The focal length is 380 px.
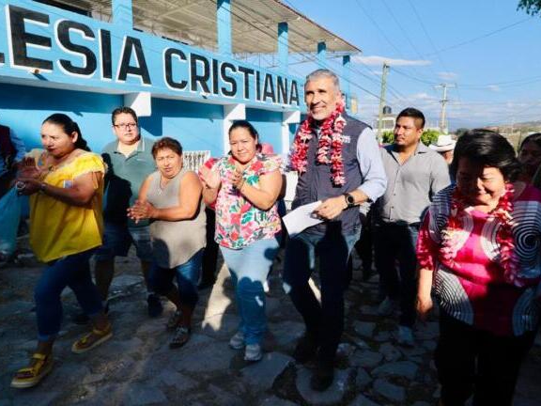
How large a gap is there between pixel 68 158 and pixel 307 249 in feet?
5.87

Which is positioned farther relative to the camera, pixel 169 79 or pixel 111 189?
pixel 169 79

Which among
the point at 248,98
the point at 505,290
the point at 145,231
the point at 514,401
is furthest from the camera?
the point at 248,98

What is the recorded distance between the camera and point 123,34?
7973 millimetres

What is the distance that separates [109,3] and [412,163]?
11364 millimetres

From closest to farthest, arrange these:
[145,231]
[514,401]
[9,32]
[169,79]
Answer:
[514,401]
[145,231]
[9,32]
[169,79]

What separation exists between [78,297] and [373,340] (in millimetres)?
2370

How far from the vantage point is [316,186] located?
2.47 m

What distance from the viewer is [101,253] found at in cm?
331

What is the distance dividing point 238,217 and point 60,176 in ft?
4.06

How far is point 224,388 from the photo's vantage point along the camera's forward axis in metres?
2.50

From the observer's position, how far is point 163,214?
9.24 ft

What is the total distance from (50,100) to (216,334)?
250 inches

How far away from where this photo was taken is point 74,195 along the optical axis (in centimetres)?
250

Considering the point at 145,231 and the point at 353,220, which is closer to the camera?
the point at 353,220

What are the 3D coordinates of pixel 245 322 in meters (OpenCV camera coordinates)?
(-0.18, 0.88, 2.77)

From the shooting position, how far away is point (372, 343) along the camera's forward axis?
3.08 m

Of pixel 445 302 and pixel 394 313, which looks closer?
pixel 445 302

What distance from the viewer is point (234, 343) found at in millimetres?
2978

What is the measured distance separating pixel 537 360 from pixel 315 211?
2190 mm

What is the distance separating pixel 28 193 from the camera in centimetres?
239

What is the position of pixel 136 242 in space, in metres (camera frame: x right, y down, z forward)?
(-1.17, 0.34, 3.31)

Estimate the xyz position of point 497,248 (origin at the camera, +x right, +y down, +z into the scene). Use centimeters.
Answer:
(99, 20, 165)
